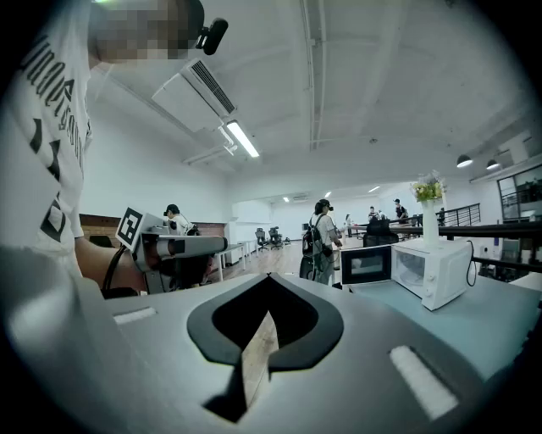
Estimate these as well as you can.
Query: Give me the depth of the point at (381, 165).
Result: 287.1 cm
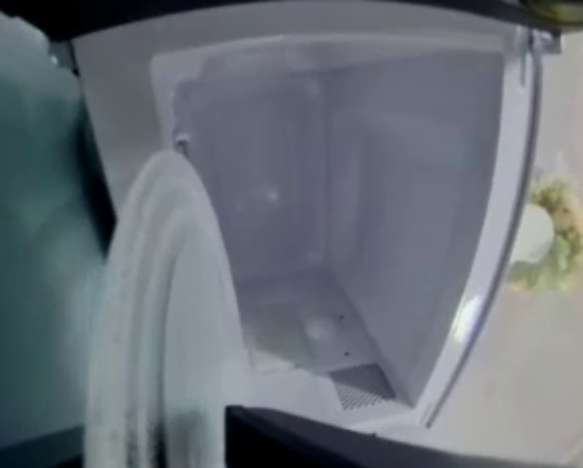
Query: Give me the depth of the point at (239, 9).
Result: 10.2 cm
